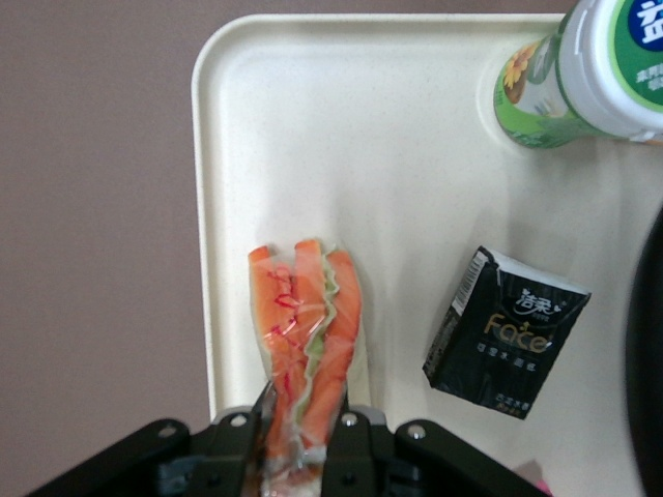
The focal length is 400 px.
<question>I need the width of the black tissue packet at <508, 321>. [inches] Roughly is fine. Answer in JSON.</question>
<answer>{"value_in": 2}</answer>
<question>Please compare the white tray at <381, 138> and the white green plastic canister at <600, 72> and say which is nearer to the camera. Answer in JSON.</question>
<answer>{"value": "white green plastic canister"}</answer>
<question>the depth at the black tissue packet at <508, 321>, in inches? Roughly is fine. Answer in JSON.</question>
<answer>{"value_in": 7}</answer>
